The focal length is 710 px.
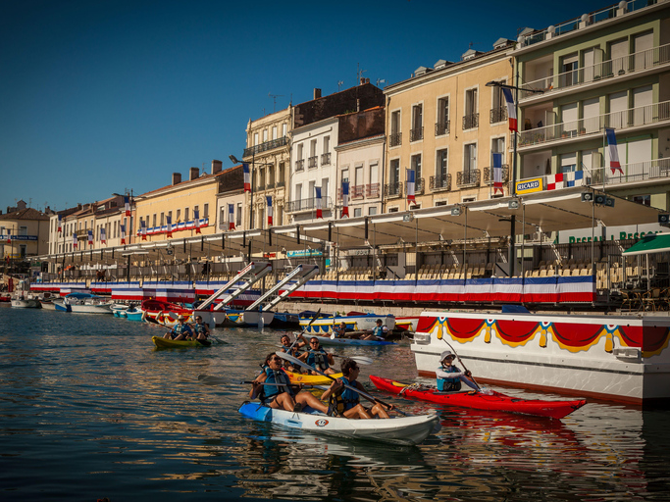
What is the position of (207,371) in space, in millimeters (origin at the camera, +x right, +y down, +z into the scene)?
(-3780, 3561, 20883)

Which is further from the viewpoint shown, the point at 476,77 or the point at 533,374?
the point at 476,77

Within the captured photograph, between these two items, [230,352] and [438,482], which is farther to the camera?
[230,352]

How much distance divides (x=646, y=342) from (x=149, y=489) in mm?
10575

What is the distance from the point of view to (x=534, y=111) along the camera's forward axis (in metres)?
43.6

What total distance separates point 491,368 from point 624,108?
990 inches

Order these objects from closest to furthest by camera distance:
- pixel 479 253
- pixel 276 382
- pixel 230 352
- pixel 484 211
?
pixel 276 382 → pixel 230 352 → pixel 484 211 → pixel 479 253

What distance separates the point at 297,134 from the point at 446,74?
18.6 meters

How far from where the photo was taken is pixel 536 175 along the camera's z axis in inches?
1684

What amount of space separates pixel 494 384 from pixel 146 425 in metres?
9.19

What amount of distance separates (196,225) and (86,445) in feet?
206

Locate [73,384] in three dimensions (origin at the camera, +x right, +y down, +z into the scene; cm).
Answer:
(-652, 333, 1750)

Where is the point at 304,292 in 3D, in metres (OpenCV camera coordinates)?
(-1.88, 2.57, 43.55)

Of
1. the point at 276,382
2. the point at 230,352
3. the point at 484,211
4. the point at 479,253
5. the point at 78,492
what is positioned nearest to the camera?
the point at 78,492

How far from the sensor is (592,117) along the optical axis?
3931 centimetres

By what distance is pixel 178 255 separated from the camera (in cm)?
7277

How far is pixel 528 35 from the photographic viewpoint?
42.4 metres

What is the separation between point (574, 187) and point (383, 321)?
9.88 m

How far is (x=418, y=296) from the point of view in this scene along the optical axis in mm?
35264

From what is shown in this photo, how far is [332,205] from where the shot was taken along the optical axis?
2186 inches

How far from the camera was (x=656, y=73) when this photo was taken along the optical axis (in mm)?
35923

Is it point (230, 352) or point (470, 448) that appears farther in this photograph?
point (230, 352)

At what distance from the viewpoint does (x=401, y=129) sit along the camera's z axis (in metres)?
50.0
